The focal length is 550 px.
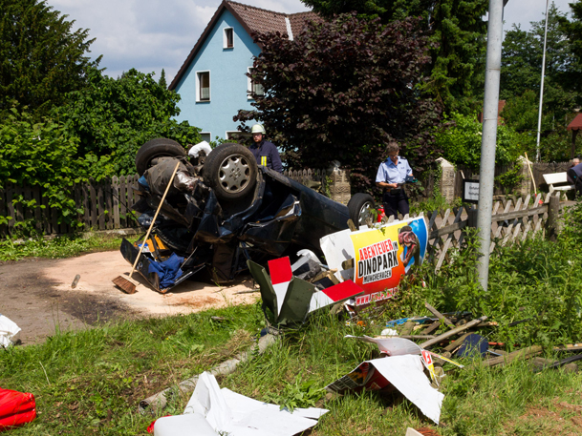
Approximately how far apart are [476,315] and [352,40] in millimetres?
8173

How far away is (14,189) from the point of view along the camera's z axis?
8564 mm

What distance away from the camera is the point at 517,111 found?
141 feet

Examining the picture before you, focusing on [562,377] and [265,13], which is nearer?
[562,377]

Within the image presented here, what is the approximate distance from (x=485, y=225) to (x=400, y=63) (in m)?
7.67

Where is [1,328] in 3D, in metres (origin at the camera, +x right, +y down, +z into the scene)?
(-2.28, 0.87, 4.27)

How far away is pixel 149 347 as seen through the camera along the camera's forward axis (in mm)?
4236

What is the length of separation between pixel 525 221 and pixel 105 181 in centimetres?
682

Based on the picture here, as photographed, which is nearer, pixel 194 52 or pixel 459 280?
pixel 459 280

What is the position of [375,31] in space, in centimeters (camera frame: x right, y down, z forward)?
(185, -413, 1219)

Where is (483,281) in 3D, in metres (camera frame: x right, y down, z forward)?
(1.77, 0.59, 5.13)

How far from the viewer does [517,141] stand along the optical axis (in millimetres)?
19694

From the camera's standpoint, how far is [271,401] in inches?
139

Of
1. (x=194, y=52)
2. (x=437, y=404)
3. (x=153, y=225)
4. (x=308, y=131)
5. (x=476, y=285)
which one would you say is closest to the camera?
(x=437, y=404)

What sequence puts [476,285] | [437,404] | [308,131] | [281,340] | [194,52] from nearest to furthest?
[437,404]
[281,340]
[476,285]
[308,131]
[194,52]

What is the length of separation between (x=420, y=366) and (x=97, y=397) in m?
2.07

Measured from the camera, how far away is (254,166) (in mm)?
6104

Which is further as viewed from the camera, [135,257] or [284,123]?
[284,123]

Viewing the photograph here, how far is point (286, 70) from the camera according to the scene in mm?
11478

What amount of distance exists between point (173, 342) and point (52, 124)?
6037 mm

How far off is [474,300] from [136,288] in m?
3.78

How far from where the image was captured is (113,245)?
9.10 meters

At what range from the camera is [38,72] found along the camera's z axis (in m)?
32.2
